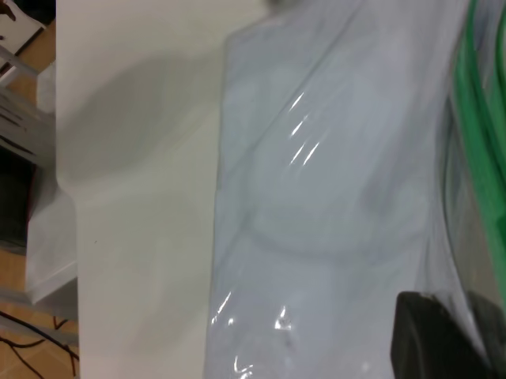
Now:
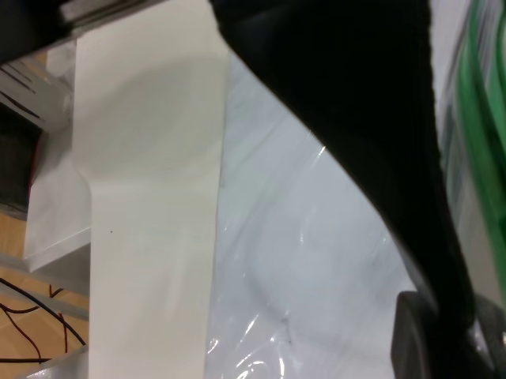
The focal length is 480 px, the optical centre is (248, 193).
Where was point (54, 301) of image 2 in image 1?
[60, 332]
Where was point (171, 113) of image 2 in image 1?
[145, 126]
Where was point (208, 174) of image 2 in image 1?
[181, 177]
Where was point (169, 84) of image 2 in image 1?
[142, 100]
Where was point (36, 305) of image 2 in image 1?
[43, 338]
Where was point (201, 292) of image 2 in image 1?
[180, 286]
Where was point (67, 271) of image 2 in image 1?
[69, 300]
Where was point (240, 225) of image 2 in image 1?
[212, 220]
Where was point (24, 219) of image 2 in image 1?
[24, 254]
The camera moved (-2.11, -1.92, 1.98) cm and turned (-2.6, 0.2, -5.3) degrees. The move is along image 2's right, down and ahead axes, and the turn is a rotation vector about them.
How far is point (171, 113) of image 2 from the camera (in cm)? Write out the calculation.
Same point in image 1: (145, 126)
Lens distortion: small
Without the rotation = (145, 126) rotated by (2.6, -0.2, 5.3) degrees = (150, 94)
Disparity in x = 150 - 171 = -21 px
Pixels from centre = 150 - 248 = -98 px
Depth = (focal length * move right - pixels from centre * move ahead) / disparity = (480 * (-2.11) - (-98) * 1.98) / (-21) = (-1012.8 - (-194.04)) / (-21) = -818.76 / (-21) = 39.0 cm
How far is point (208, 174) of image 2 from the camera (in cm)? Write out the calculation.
Same point in image 1: (181, 177)
Lens distortion: small
Without the rotation = (181, 177) rotated by (2.6, -0.2, 5.3) degrees = (182, 149)
Disparity in x = 182 - 208 = -26 px
Pixels from centre = 182 - 248 = -66 px
Depth = (focal length * move right - pixels from centre * move ahead) / disparity = (480 * (-2.11) - (-66) * 1.98) / (-26) = (-1012.8 - (-130.68)) / (-26) = -882.12 / (-26) = 33.9 cm
